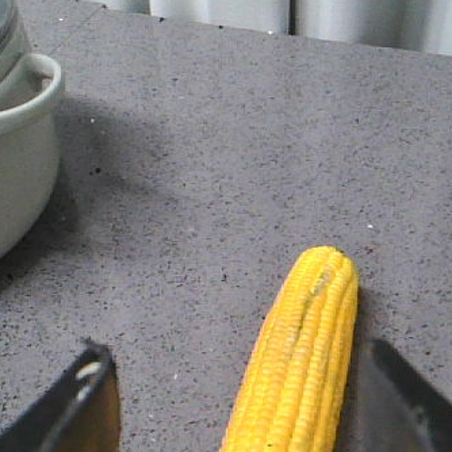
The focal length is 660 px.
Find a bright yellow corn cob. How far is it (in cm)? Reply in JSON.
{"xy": [279, 439], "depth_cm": 27.9}
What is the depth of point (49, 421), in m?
0.09
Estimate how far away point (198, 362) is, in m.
0.37
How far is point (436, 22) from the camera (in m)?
0.63
